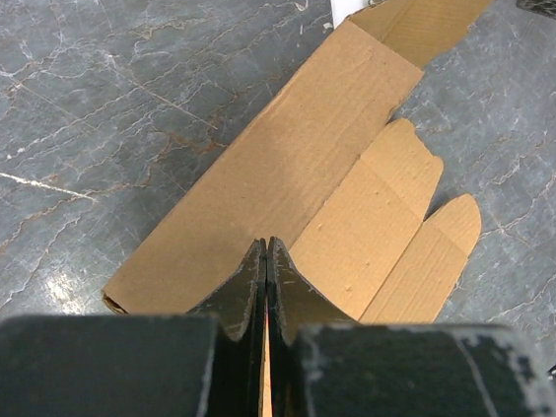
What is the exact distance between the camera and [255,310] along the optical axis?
0.280 ft

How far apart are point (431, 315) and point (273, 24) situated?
24.6cm

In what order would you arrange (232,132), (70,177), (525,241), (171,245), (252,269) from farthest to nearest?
(525,241) > (232,132) > (70,177) > (171,245) > (252,269)

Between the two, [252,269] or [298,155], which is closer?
[252,269]

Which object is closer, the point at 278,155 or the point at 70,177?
the point at 278,155

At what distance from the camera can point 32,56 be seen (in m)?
0.22

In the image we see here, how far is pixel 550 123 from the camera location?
37.3 cm

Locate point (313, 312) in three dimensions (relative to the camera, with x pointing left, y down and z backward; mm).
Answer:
(-7, 21, -80)

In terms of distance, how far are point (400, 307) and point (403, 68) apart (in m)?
0.18

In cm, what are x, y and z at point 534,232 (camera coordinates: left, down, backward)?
(-23.7, 2.2, -35.8)

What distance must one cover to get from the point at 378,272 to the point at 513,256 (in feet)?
0.48

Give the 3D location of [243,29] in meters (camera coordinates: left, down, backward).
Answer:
(0.025, -0.127, -0.270)

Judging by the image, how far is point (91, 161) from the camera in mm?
232

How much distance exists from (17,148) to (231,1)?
17.0cm

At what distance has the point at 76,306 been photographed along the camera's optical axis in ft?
0.74

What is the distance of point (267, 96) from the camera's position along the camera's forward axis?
0.898 ft

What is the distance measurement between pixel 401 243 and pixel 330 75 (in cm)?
16.0

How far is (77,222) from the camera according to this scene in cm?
22.8

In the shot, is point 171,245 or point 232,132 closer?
point 171,245

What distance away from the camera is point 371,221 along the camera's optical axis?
0.30 metres

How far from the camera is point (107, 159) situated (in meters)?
0.24

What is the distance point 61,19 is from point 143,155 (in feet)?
0.31

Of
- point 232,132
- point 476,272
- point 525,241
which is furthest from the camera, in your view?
point 525,241
